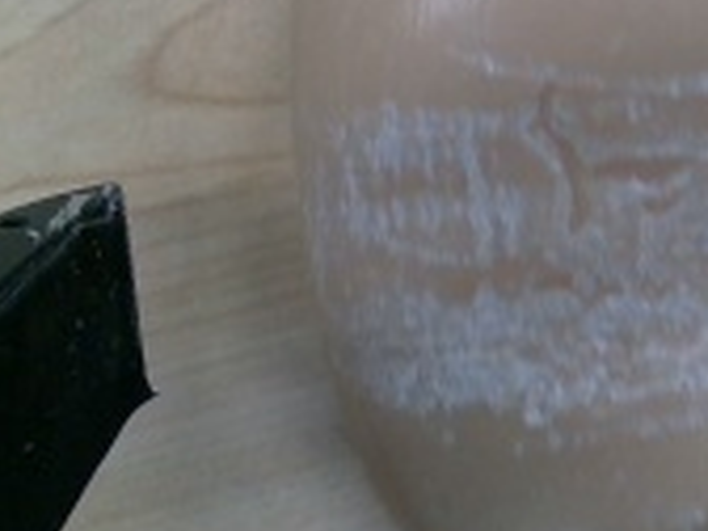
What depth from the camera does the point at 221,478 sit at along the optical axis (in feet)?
0.406

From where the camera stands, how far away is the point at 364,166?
3.31 inches

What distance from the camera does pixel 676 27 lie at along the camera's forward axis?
0.065 metres

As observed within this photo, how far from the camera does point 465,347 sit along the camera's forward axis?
86mm

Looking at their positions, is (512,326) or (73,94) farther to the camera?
(73,94)

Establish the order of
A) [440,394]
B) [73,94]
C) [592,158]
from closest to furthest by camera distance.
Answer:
[592,158], [440,394], [73,94]

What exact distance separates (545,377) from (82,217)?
0.146 feet

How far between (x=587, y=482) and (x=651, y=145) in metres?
0.037

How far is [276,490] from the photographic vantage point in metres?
0.123

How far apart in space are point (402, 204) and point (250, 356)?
4.2cm

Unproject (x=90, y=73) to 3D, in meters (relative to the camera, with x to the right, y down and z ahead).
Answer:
(-0.030, -0.022, 0.110)

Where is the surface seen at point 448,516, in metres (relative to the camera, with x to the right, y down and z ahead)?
(0.010, 0.025, 0.094)

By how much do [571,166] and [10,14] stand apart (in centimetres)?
7.2

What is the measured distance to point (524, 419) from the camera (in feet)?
0.287

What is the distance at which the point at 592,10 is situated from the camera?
6.5 centimetres

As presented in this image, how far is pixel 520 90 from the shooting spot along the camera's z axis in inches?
2.64

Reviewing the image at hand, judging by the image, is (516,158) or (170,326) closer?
(516,158)

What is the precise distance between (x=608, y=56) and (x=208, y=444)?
0.256 ft

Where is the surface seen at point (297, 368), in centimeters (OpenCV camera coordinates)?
(-0.7, 1.3, 11.8)

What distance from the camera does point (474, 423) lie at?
0.292ft

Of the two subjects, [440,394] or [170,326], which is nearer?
[440,394]

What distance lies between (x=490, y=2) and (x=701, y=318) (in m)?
0.037

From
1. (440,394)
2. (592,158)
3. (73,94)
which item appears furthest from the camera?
(73,94)
